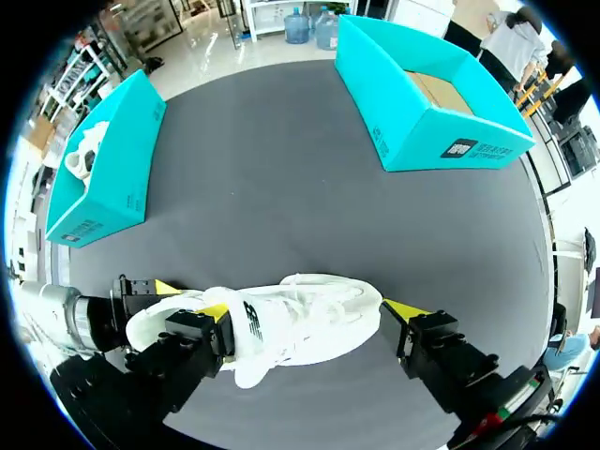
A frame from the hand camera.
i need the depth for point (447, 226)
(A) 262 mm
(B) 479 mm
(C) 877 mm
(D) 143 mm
(A) 262 mm
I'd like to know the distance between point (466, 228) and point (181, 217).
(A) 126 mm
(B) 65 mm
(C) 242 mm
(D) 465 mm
(D) 465 mm
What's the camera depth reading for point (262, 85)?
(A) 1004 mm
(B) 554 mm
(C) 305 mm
(C) 305 mm
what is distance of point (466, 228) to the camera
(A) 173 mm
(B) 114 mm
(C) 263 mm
(C) 263 mm
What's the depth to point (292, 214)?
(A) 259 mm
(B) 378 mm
(A) 259 mm
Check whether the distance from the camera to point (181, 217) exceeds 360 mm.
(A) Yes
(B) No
(B) No
